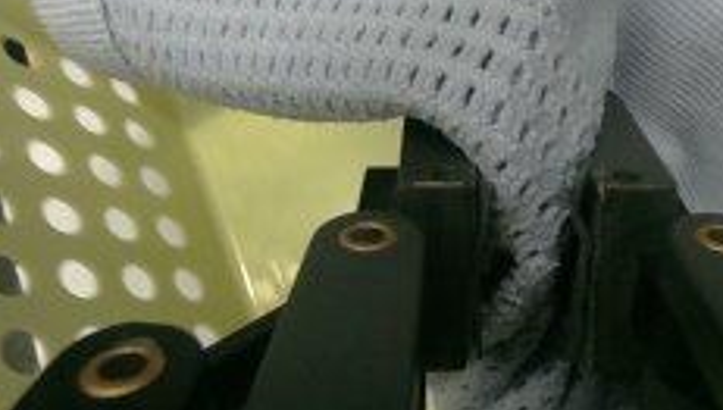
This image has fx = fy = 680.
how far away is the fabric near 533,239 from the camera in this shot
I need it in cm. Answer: ~8.8 cm
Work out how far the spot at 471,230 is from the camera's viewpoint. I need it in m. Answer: ~0.082 m
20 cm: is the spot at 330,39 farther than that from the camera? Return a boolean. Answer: false
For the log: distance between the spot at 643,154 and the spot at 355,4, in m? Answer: ~0.043 m
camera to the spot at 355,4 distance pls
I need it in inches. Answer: ~3.5 in
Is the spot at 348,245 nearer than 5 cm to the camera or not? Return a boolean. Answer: false
